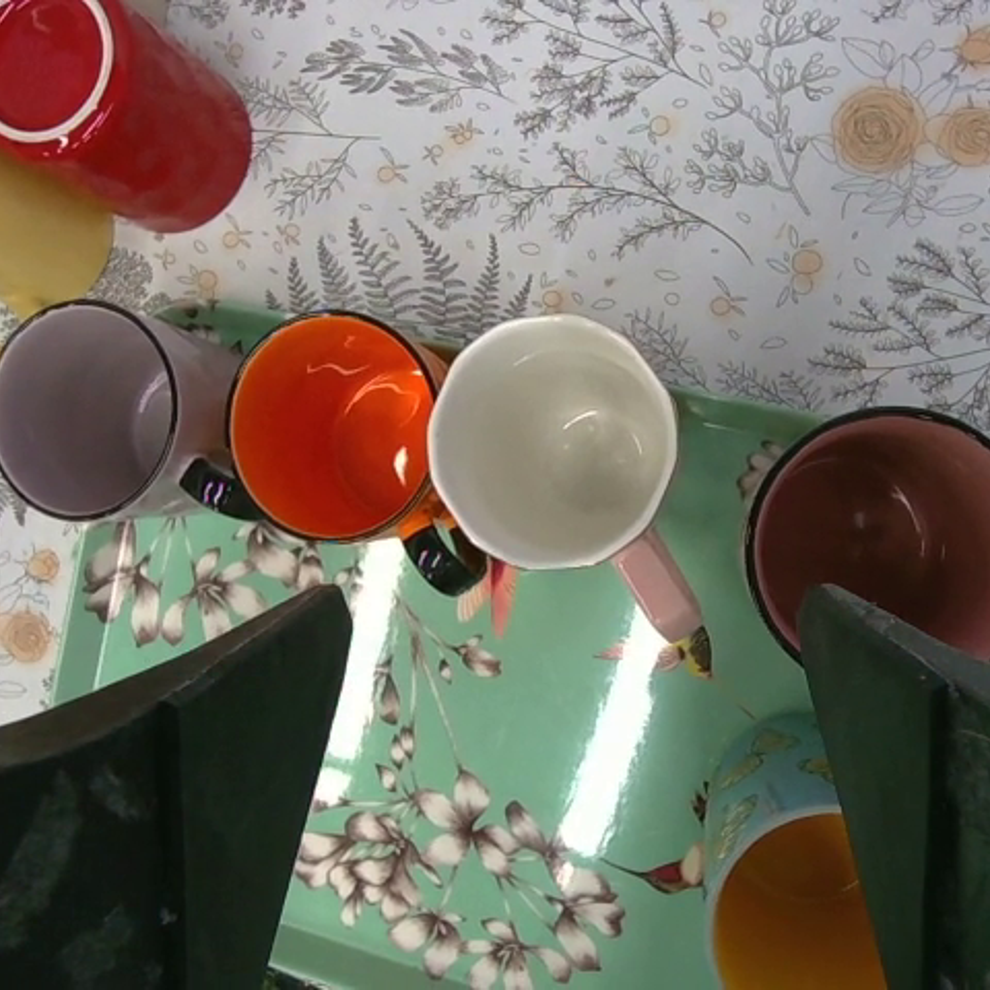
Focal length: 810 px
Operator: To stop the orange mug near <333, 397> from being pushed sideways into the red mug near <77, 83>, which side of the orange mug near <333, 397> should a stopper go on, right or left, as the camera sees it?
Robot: left
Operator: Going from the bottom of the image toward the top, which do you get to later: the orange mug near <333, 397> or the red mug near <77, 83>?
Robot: the red mug
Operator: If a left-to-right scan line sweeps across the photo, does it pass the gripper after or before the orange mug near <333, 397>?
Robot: after
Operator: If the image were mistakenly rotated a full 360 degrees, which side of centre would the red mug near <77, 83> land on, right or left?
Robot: left
